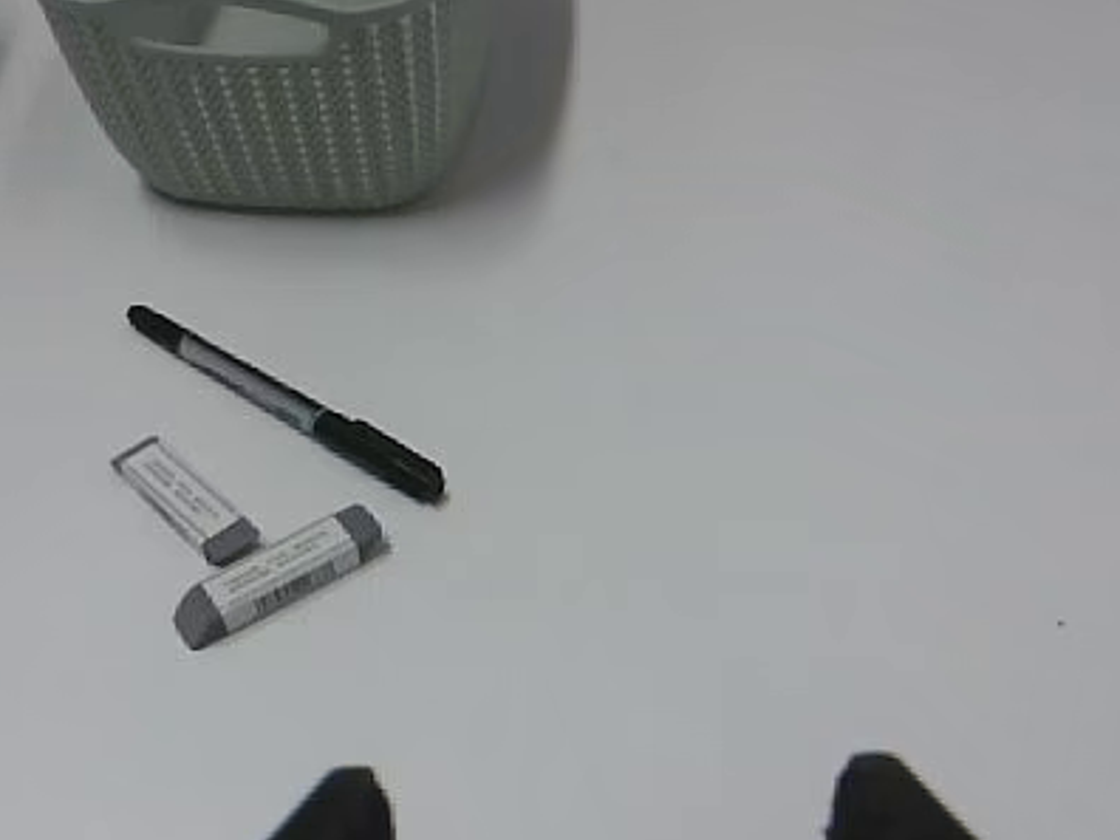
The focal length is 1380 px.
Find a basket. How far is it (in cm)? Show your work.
Position in the image: (264, 74)
Opposite edges: (77, 80), (482, 80)
Span in pixels = 482 - 77 = 405 px
Real span ≈ 13.9 cm
Distance = focal length · real span / span in pixels = 1380 · 13.9 / 405 = 47.4 cm
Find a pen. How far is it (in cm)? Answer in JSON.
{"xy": [284, 403], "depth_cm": 45.5}
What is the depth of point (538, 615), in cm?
41.4
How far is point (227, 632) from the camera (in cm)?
40.8
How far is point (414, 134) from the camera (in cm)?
49.7
